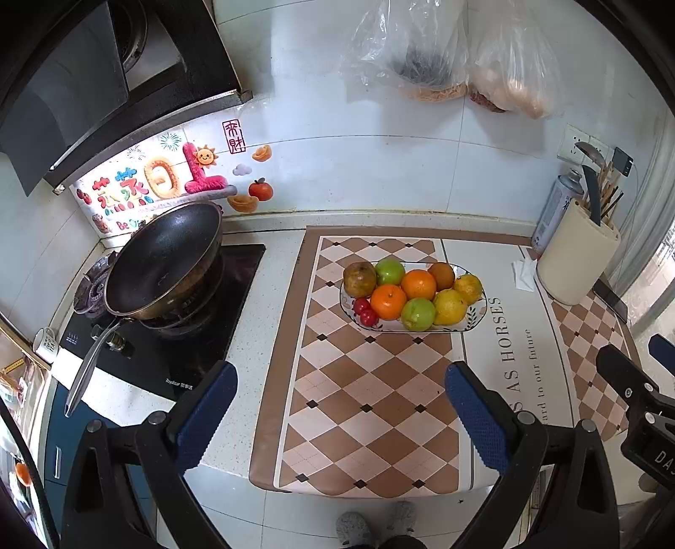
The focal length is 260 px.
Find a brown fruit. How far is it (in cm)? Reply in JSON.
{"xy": [359, 279], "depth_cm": 42.2}
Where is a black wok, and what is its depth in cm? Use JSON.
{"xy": [163, 260], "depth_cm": 49.9}
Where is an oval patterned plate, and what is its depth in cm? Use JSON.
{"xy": [476, 318], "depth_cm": 41.2}
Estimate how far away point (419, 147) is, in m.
0.448
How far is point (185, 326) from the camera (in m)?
0.457
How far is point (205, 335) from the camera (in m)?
0.448
